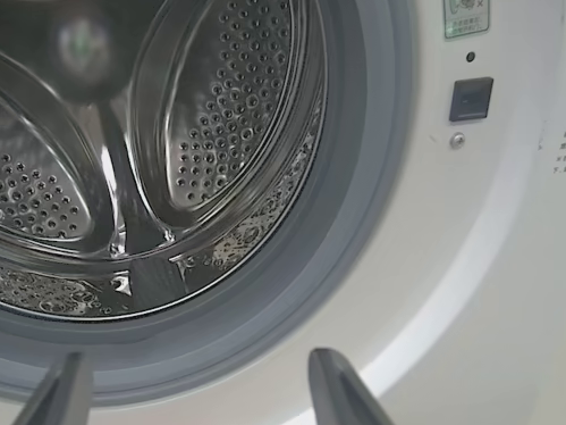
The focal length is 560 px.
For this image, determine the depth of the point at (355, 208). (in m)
0.308 metres.
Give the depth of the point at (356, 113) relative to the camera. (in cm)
29.9 centimetres.
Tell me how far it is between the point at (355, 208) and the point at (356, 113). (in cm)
4.8 centimetres.
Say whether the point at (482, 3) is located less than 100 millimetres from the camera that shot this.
No.
